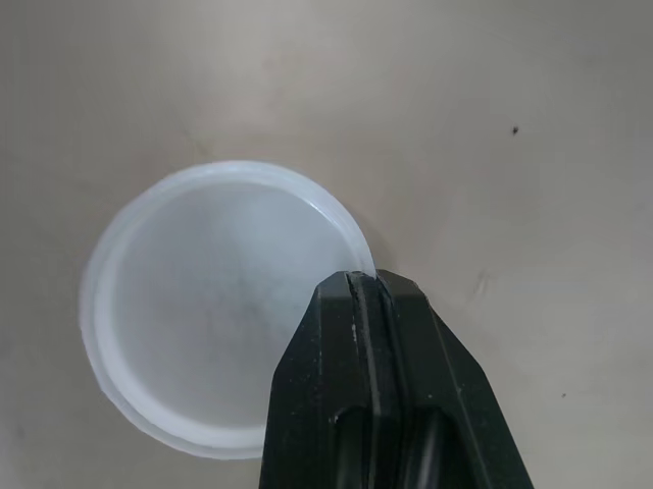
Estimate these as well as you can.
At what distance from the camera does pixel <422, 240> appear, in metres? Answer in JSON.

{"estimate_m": 0.096}

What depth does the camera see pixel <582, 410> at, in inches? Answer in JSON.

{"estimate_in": 3.9}

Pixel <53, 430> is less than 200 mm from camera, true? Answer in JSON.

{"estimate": true}

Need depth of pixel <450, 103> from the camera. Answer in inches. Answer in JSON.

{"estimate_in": 3.8}

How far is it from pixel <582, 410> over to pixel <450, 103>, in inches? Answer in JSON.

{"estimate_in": 3.3}

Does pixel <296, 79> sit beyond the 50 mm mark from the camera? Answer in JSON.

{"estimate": true}

